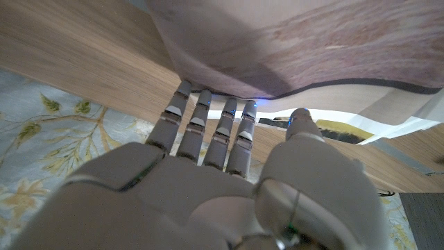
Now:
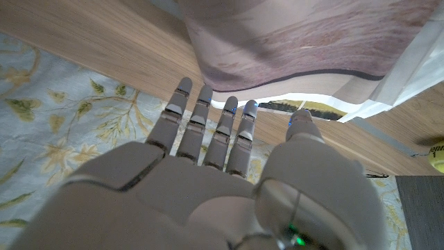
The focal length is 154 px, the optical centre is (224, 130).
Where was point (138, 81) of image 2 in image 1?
[103, 96]
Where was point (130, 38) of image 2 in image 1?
[78, 39]
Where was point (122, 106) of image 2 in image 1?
[83, 127]
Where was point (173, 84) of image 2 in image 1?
[147, 99]
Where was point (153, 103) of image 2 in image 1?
[125, 122]
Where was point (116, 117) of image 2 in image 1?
[74, 141]
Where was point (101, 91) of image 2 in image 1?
[56, 109]
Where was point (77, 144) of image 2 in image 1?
[12, 181]
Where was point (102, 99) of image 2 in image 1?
[56, 119]
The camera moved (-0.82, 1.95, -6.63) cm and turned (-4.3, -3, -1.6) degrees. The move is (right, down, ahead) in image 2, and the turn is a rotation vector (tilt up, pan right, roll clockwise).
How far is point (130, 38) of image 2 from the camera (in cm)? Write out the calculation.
Match in image 1: (78, 39)
Lens distortion: small, but non-square pixels can throw off triangulation
Estimated depth ≈ 25.5 cm
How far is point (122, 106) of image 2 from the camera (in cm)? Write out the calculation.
Match in image 1: (83, 127)
Lens distortion: small
With the camera's turn undone = (83, 127) rotated by (4.3, 3, 1.6) degrees = (97, 112)
Shift in x = 97 - 122 = -25 px
Pixels from centre = 97 - 224 = -127 px
Depth = (focal length * move right - pixels from centre * move ahead) / shift = (154 * (-0.82) - (-127) * (-6.63)) / (-25) = (-126.28 - 842.01) / (-25) = -968.29 / (-25) = 38.7 cm
